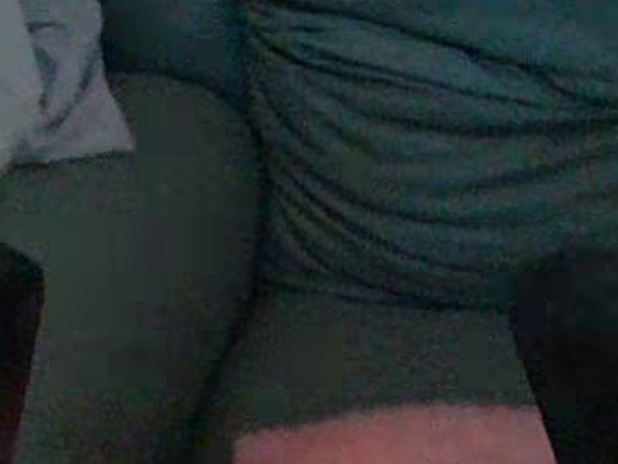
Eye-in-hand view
Q1. From where the camera sits, does the point at <430, 48> lie nearer than the point at <94, 408>?
A1. no

Q2. Is the point at <90, 234> more distant from the camera than 200 millimeters?
A2. yes

Q3. How far is the point at <388, 218> from me, looking through this camera?
A3. 582 millimeters

